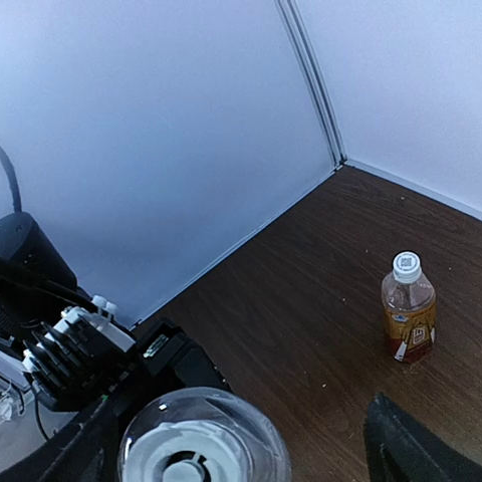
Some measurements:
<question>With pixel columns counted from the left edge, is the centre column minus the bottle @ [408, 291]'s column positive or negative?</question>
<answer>negative</answer>
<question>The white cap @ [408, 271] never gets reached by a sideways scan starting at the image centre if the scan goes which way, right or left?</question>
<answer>left</answer>
